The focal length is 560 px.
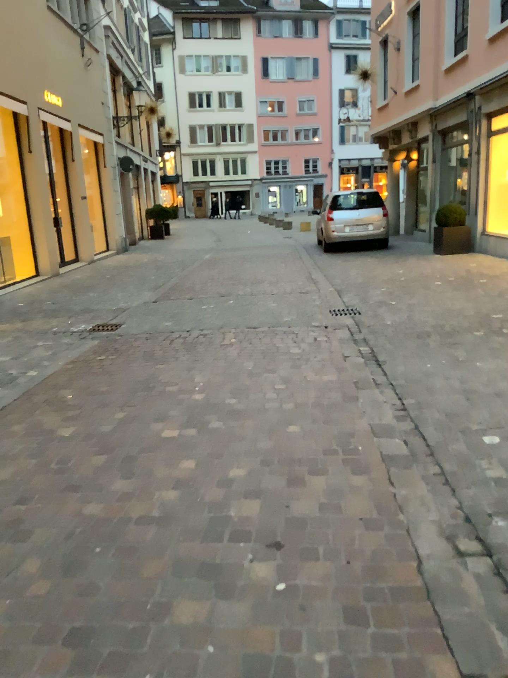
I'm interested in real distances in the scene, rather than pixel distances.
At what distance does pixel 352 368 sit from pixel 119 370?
1919 mm

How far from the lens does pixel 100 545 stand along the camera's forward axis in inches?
87.2

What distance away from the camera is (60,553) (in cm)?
218

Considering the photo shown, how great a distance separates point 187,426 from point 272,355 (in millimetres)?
1618

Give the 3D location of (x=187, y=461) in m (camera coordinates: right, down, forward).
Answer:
(-0.34, 0.68, 2.94)

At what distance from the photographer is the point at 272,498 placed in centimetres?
253

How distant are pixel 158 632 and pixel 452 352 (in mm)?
3624

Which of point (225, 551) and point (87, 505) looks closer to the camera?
point (225, 551)

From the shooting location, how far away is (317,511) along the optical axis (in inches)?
94.6

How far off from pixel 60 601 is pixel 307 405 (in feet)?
6.85

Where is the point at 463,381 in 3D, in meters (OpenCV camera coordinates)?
(1.50, 0.35, 3.97)

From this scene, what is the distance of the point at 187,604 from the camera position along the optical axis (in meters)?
1.87

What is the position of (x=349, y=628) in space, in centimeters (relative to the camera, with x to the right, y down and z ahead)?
(30, 92, 174)

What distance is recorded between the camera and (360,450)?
2.98 metres

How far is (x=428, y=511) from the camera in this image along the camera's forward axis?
2371 mm

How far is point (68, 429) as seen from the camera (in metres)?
3.48

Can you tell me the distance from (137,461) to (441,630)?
1.75 metres

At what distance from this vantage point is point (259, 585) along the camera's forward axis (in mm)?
1947

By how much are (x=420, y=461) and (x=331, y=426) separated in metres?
0.63
